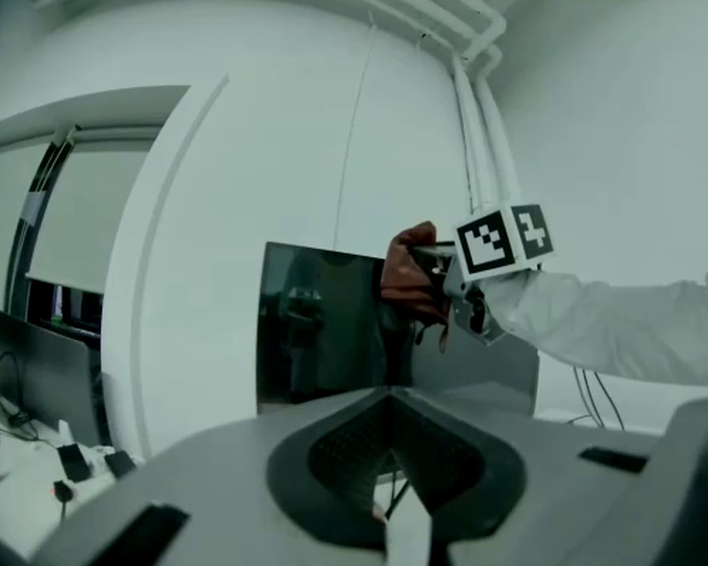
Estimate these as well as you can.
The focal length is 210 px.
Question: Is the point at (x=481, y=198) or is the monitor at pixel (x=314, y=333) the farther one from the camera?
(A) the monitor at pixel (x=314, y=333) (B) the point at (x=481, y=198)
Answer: B

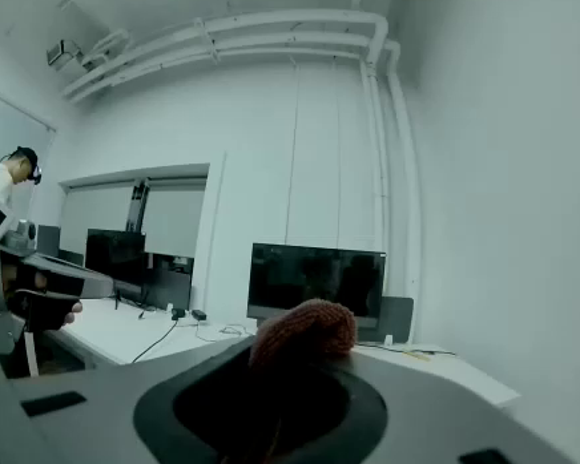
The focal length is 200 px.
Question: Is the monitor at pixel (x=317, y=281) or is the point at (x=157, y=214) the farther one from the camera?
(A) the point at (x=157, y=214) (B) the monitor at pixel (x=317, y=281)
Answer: A

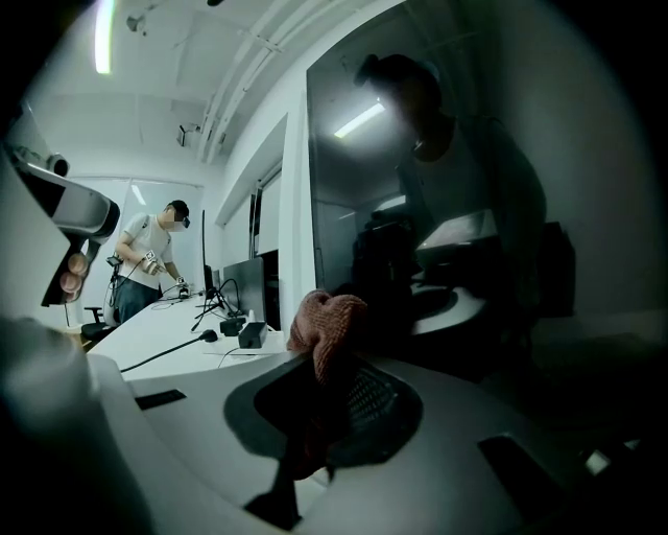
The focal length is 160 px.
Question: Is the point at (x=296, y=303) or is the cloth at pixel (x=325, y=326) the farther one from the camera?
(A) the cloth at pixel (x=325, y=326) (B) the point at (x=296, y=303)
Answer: B

